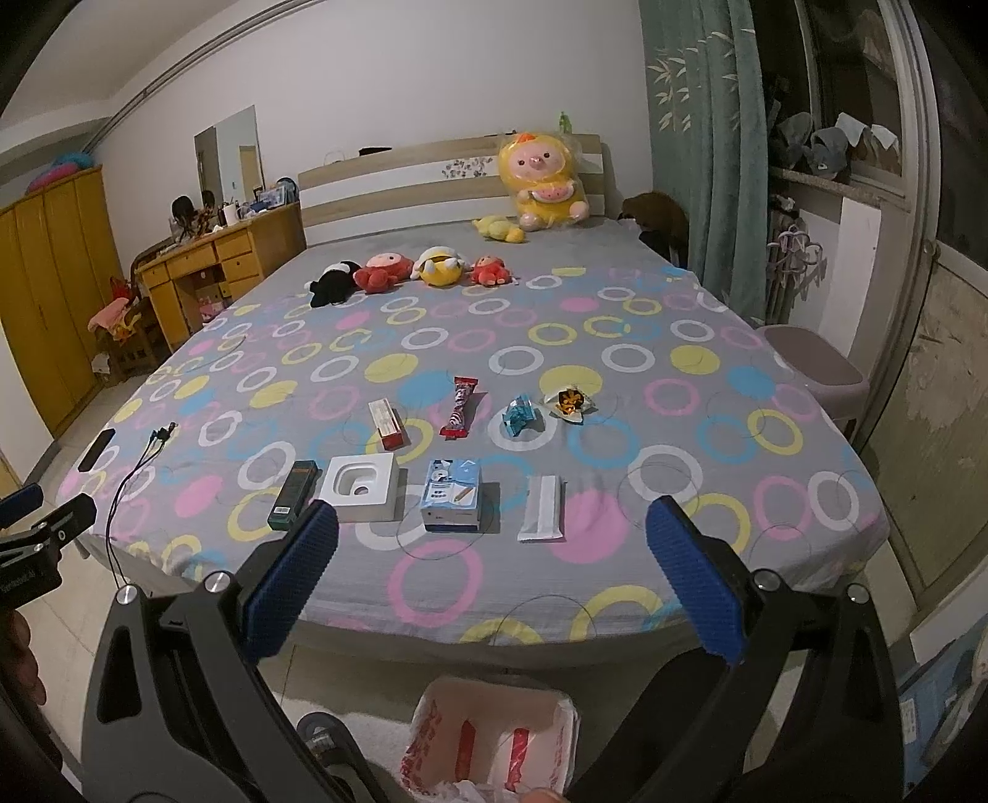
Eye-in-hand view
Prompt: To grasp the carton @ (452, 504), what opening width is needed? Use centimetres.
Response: 6 cm.

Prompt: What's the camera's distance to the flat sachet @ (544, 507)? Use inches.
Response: 17 in.

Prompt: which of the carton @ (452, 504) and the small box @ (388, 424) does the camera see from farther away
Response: The small box.

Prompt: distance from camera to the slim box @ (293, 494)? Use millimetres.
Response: 452 mm.

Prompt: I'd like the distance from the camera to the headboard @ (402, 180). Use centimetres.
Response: 182 cm.

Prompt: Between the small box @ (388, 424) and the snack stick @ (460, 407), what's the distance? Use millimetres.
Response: 112 mm.

